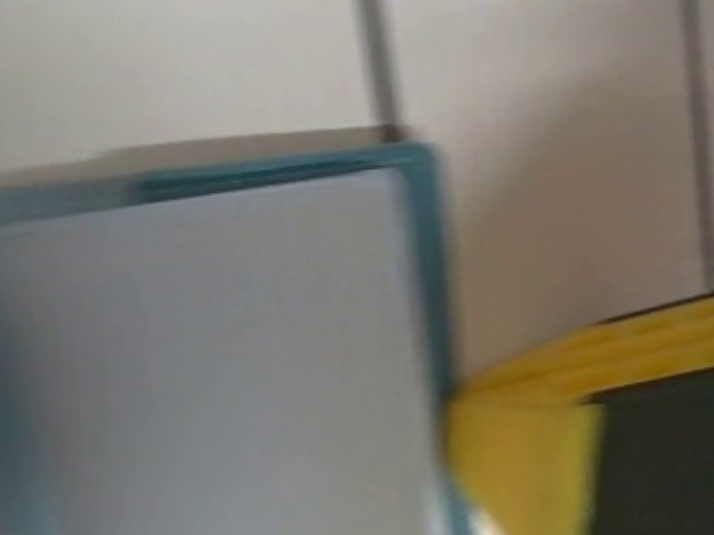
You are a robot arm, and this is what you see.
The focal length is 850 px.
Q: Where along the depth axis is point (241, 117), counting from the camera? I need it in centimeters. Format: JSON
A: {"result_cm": 14.0}
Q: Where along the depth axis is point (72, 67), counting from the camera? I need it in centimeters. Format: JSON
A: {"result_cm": 12.5}
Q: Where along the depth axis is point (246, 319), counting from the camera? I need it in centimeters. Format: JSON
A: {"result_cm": 13.0}
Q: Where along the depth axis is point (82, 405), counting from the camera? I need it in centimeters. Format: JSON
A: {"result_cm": 11.5}
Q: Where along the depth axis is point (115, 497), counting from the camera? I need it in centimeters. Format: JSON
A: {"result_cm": 11.7}
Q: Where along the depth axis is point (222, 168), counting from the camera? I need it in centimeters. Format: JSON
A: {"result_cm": 13.6}
